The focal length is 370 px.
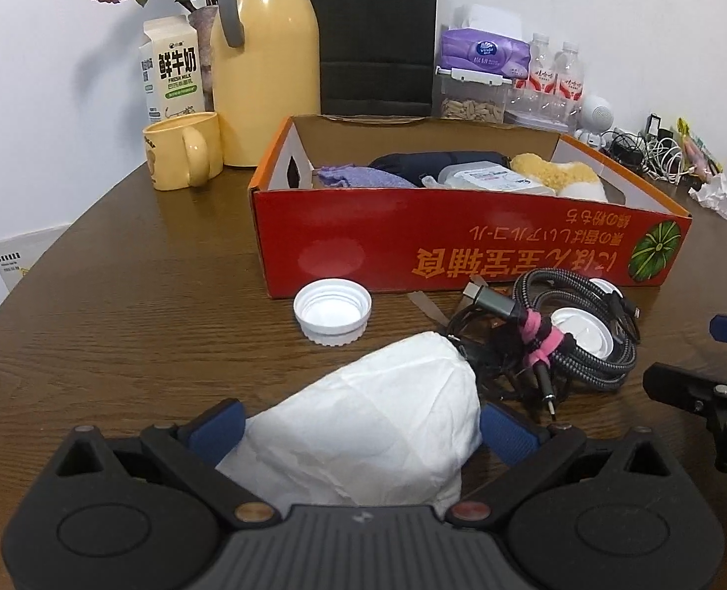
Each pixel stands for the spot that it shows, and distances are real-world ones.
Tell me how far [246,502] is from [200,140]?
372 millimetres

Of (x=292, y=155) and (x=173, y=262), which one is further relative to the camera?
(x=292, y=155)

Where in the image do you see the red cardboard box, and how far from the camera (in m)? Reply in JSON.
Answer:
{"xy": [466, 235], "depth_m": 0.202}

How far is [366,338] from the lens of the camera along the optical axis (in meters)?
0.20

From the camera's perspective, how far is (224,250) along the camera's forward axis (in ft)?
0.90

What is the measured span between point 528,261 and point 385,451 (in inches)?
6.15

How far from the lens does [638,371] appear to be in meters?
0.18

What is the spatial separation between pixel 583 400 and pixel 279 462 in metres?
0.15

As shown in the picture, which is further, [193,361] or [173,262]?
[173,262]

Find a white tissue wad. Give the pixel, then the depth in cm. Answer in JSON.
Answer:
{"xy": [382, 413], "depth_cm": 13.2}

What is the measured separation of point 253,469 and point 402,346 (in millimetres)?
80

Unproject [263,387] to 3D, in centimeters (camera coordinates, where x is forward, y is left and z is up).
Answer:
(17.1, 4.9, -4.4)

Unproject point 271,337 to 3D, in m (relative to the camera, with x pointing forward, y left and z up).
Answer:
(0.198, 0.051, -0.023)

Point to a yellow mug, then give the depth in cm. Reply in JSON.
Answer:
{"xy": [184, 151], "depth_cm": 35.4}

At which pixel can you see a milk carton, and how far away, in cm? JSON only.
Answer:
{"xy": [171, 72], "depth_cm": 40.1}

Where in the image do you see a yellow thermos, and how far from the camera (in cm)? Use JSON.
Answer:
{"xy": [266, 77], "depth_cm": 36.3}

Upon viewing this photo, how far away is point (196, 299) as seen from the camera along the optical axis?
22.5 cm

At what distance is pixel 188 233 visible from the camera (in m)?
0.30

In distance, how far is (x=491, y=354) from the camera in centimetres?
16.5

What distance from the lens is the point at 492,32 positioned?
45.5 cm

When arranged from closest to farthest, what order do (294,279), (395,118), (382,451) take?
(382,451), (294,279), (395,118)

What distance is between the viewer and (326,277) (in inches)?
8.37

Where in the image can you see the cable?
(589,371)
